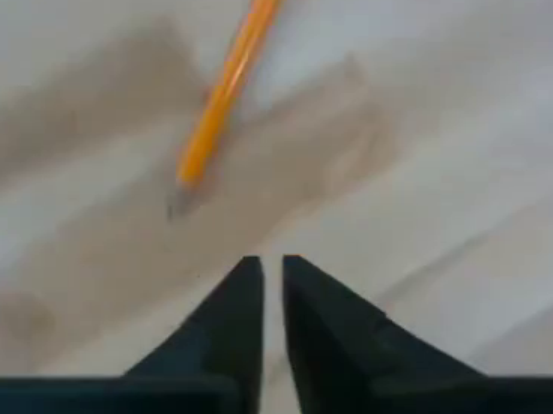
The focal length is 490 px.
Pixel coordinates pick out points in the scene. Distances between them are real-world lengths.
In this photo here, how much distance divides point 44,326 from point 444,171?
16.3 centimetres

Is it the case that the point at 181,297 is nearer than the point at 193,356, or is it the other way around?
the point at 193,356

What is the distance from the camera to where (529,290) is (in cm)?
21.6

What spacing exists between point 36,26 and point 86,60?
1.8cm

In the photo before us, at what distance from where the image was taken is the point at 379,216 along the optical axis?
0.629 feet

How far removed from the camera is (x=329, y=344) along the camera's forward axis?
0.234 ft

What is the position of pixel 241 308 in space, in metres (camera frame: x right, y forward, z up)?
(-0.006, 0.079, -0.016)

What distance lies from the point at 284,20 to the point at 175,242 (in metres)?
0.087

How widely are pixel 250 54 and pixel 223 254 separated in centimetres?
7.4

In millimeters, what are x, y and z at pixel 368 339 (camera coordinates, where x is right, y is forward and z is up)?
(12, 69, -18)

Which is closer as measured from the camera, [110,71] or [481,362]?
[110,71]

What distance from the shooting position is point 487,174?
7.65 inches

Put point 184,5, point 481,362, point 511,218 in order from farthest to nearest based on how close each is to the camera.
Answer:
point 481,362 → point 511,218 → point 184,5

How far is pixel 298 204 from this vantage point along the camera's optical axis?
183 millimetres

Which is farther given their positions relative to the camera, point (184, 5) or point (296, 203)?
point (296, 203)

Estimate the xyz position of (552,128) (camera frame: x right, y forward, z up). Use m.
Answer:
(0.104, 0.193, 0.030)

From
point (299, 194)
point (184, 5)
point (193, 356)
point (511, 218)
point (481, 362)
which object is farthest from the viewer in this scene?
point (481, 362)

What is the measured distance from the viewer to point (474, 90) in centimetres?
18.2

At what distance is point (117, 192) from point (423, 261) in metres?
0.122

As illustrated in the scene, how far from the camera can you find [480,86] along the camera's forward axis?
18.2 cm

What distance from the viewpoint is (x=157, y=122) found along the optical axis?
16.4 centimetres

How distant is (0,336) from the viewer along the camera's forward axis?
0.178 m
